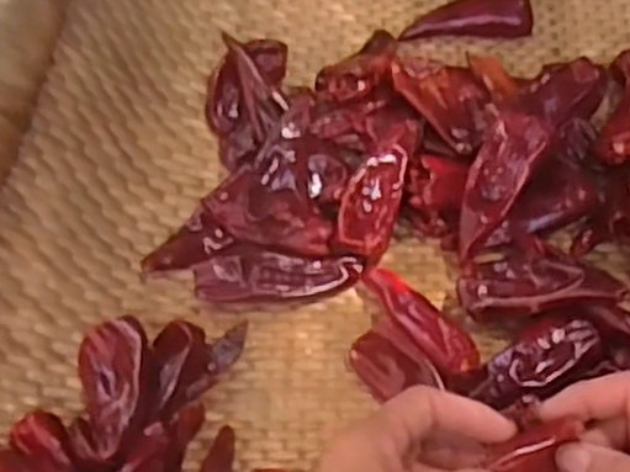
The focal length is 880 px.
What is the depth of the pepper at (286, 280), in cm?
50.2
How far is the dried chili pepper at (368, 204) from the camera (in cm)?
51.9
